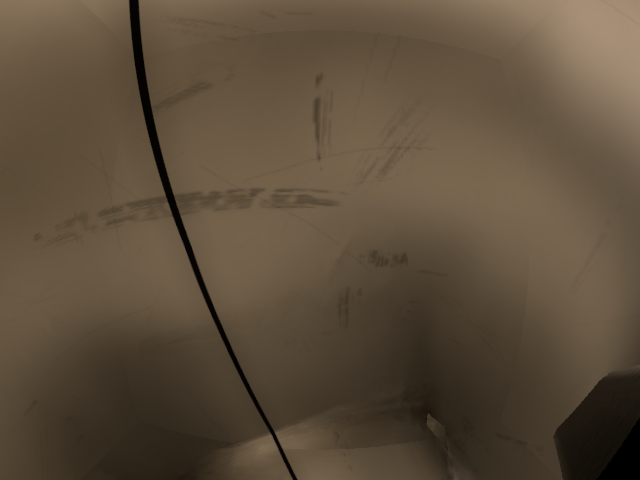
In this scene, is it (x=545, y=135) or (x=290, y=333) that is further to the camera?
(x=290, y=333)

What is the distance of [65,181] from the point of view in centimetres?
1.4

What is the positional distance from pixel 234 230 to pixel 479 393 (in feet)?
0.156

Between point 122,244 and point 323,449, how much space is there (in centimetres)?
4.3

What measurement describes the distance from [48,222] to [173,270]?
0.046 feet

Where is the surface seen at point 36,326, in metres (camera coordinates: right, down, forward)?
(-0.028, 0.009, 0.015)

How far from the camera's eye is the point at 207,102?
17mm

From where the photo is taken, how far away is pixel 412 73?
17 millimetres

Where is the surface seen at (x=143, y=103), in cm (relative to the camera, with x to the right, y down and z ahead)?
(-1.3, -1.0, 1.5)

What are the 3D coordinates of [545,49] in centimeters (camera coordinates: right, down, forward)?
(1.7, -1.4, 1.1)

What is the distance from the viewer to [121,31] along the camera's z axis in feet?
0.035

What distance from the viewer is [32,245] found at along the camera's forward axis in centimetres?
1.3

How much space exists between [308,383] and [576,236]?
1.63 inches

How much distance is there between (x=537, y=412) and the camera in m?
0.024

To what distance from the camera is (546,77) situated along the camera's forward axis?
0.49 inches

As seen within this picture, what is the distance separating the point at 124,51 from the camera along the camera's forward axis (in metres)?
0.012

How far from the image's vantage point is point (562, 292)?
0.78 inches

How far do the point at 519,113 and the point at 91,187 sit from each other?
35mm
